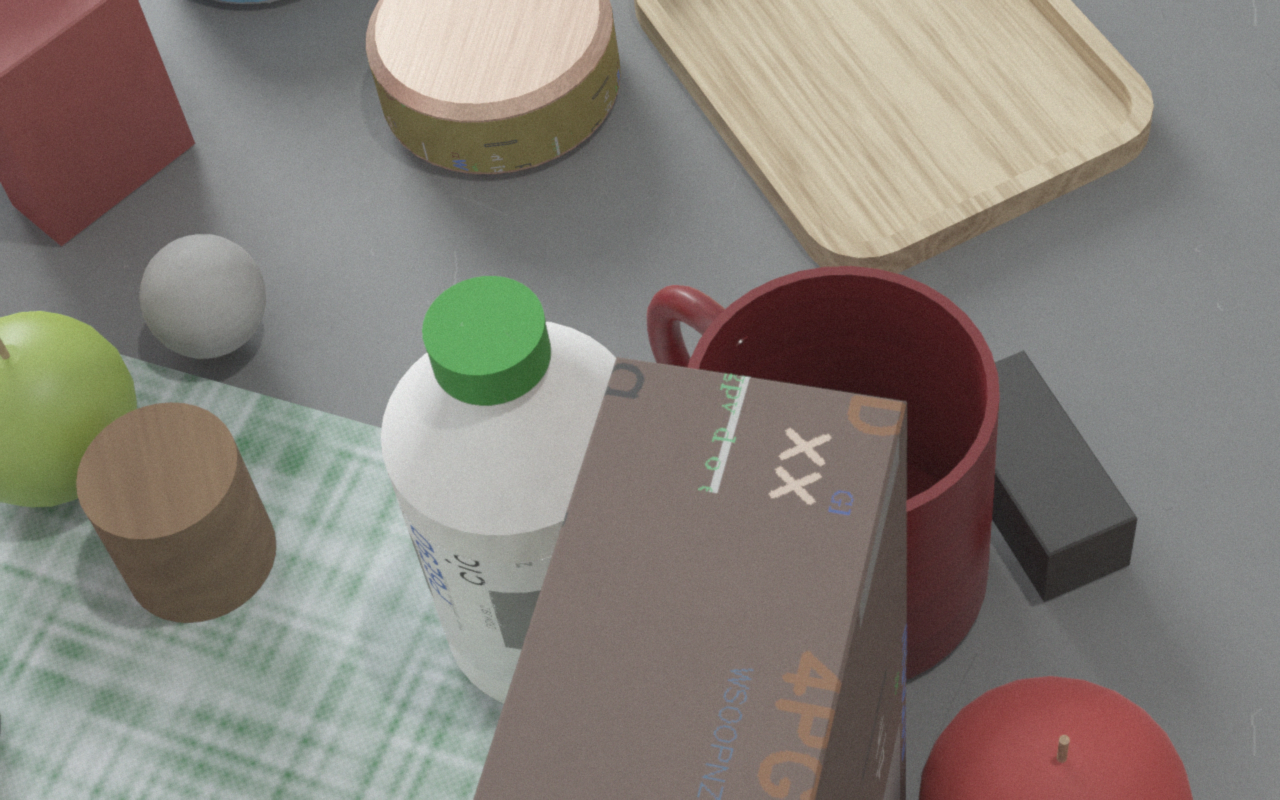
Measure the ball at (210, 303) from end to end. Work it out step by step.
Actual size ≈ 3.9 cm
Opposite edges: (158, 252), (247, 340)
Apparent size = sqrt((247 - 158)^2 + (340 - 252)^2) = 125 px
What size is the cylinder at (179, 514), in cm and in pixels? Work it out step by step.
Actual size ≈ 6.6 cm
Opposite edges: (126, 414), (231, 610)
Apparent size = sqrt((231 - 126)^2 + (610 - 414)^2) = 222 px
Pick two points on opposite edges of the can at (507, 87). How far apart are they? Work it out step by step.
Actual size ≈ 8.2 cm
Opposite edges: (376, 87), (618, 87)
Apparent size = 618 - 376 = 242 px
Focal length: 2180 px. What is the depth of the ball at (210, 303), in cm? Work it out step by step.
Distance from the camera = focal length * actual size / apparent size = 2180 * 3.9 / 125 = 68.0 cm
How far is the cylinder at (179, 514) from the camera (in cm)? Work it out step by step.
Distance from the camera = focal length * actual size / apparent size = 2180 * 6.6 / 222 = 64.8 cm
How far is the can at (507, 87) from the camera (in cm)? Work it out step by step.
Distance from the camera = focal length * actual size / apparent size = 2180 * 8.2 / 242 = 73.9 cm
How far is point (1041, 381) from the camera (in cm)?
64.2
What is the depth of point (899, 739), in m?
0.54
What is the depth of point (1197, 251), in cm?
69.8
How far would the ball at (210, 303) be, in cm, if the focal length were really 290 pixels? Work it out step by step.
Distance from the camera = focal length * actual size / apparent size = 290 * 3.9 / 125 = 9.0 cm
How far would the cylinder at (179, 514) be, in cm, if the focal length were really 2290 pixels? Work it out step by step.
Distance from the camera = focal length * actual size / apparent size = 2290 * 6.6 / 222 = 68.1 cm
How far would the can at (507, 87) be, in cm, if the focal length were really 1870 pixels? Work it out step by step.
Distance from the camera = focal length * actual size / apparent size = 1870 * 8.2 / 242 = 63.4 cm
